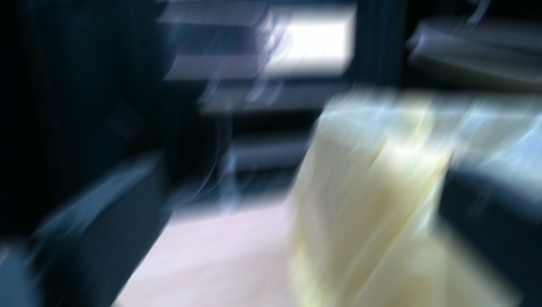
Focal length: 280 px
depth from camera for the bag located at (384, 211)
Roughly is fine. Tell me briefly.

It's about 14 cm away.

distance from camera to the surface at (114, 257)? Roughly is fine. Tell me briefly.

It's 7 cm away.

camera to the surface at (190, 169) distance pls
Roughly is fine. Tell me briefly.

That's 214 cm.

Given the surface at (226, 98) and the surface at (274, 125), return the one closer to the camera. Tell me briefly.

The surface at (226, 98) is closest.

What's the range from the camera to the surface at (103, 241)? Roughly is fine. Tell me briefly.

Estimated at 6 cm.

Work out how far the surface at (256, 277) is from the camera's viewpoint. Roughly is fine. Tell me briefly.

It's 40 cm away.

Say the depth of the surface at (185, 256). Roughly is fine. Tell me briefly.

Somewhere near 45 cm.

